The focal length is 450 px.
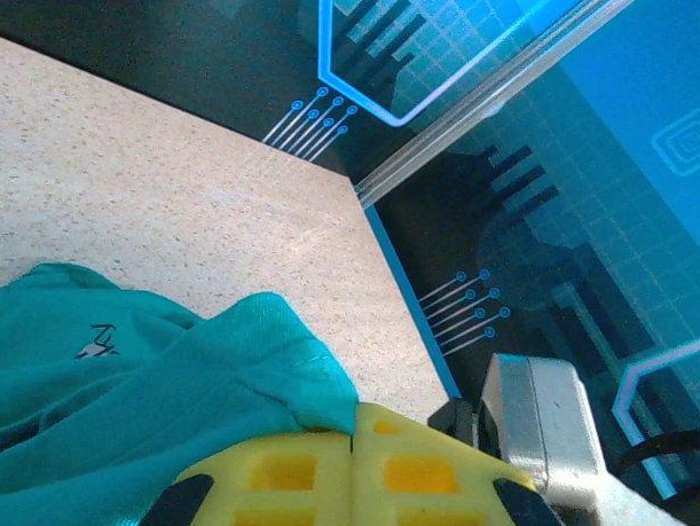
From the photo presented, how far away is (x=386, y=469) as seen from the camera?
6.8cm

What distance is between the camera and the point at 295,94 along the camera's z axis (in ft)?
2.144

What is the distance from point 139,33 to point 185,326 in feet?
1.121

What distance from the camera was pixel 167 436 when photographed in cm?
9.3

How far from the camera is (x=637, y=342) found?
0.627 m

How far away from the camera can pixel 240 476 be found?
64 mm

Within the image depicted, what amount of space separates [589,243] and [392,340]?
0.335 metres

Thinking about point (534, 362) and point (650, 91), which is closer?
point (534, 362)

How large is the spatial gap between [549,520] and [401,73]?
0.722 metres

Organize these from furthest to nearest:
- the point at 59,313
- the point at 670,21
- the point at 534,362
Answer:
the point at 670,21 > the point at 59,313 > the point at 534,362

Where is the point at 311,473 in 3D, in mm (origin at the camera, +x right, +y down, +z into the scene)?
(-6, 33, 69)

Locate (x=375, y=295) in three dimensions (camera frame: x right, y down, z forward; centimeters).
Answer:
(4.1, 5.2, 72.2)

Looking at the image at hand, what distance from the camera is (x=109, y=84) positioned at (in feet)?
1.697

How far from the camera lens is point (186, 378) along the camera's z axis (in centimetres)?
9.7

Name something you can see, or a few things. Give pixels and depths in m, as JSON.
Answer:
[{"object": "t-shirt", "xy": [151, 381], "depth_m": 0.100}]

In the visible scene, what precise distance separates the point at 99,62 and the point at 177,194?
6.92 inches

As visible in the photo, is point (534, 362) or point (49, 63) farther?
point (49, 63)

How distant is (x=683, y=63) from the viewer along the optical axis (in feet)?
2.062
